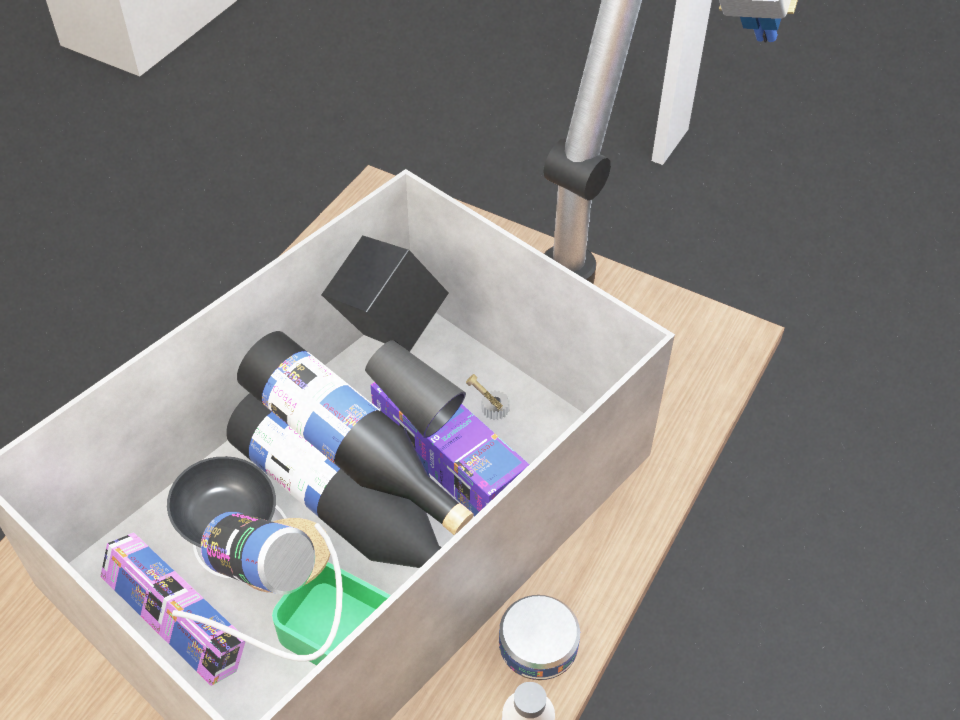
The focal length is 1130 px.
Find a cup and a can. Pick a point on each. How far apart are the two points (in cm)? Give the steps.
Cup: pixel (414, 388), depth ≈ 125.5 cm
Can: pixel (539, 637), depth ≈ 118.0 cm
Offset in the image plane ≈ 29.0 cm
Depth offset = 125.5 - 118.0 = 7.5 cm
Total distance = sqrt(offset in the image plane^2 + depth offset^2) = sqrt(29.0^2 + 7.5^2) = 30.0 cm
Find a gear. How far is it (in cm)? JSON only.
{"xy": [492, 409], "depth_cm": 139.3}
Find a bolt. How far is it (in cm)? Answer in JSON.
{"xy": [483, 391], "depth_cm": 138.1}
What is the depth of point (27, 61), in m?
3.101
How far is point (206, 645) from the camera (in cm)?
115.0
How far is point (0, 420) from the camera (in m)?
2.307
